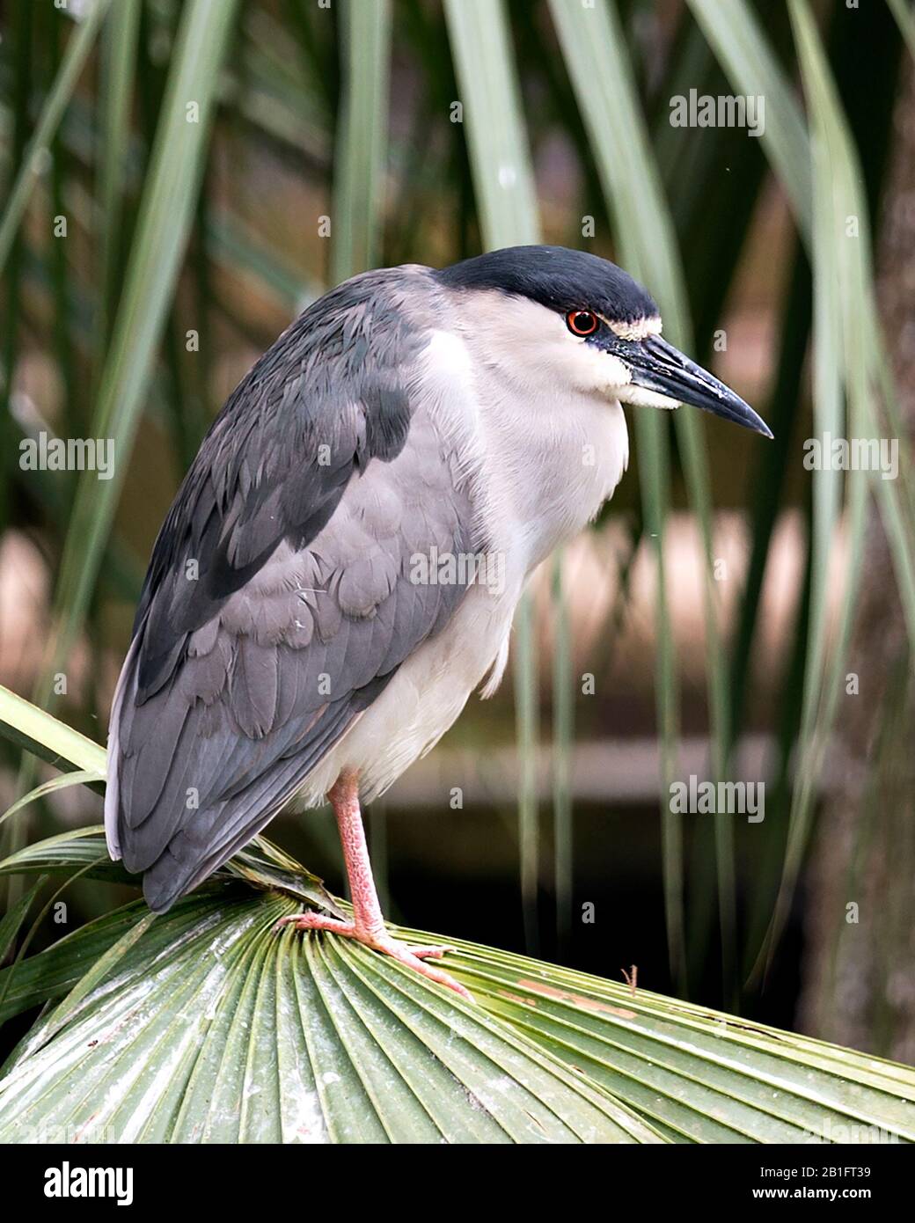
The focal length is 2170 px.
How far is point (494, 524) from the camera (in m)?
1.214
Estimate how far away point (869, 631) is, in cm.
163.9
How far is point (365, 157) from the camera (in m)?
1.039
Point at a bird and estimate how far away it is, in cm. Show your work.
Position in the image: (375, 552)
Edge pixels: (142, 869), (589, 252)
Size in pixels = sqrt((589 - 142)^2 + (869 - 252)^2) = 762 px
Real size ≈ 42.0 cm
Distance = focal length * real size / size in pixels = 2170 * 42.0 / 762 = 119.6 cm
